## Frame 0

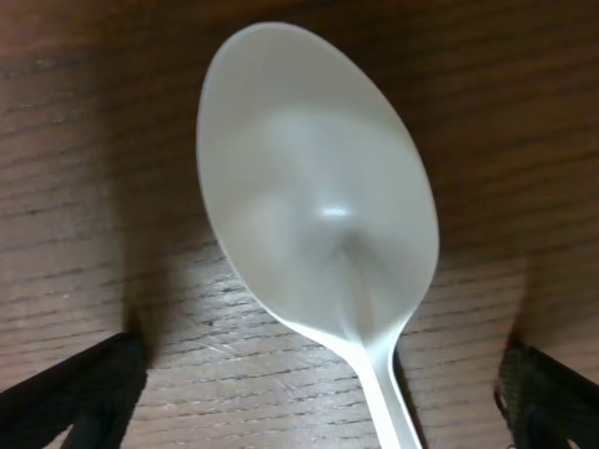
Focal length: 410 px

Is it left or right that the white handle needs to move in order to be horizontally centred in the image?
left
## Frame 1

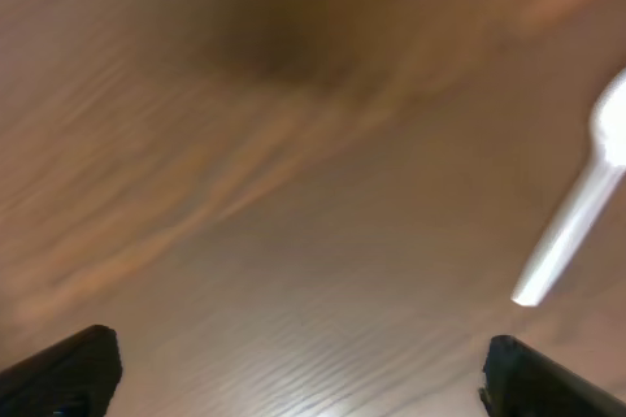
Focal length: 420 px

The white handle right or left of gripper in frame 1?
right
